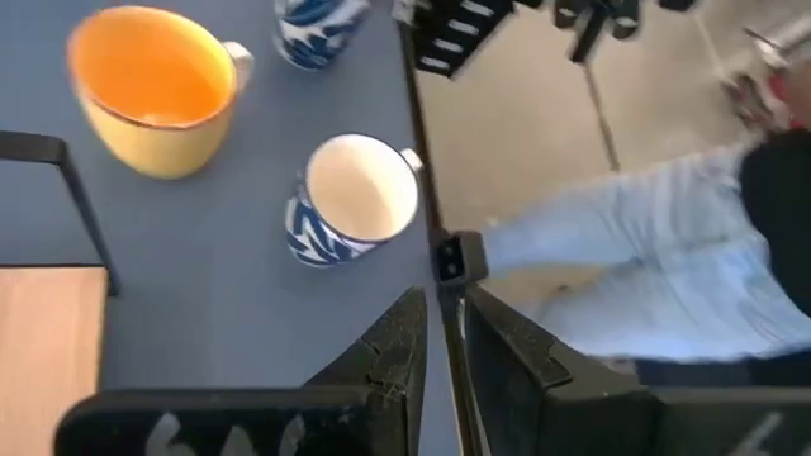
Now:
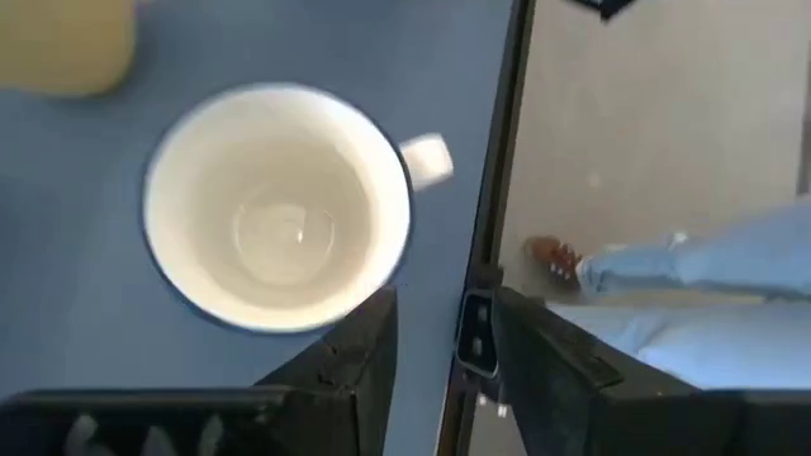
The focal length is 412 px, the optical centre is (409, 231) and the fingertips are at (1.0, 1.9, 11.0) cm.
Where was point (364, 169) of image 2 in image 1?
[384, 180]
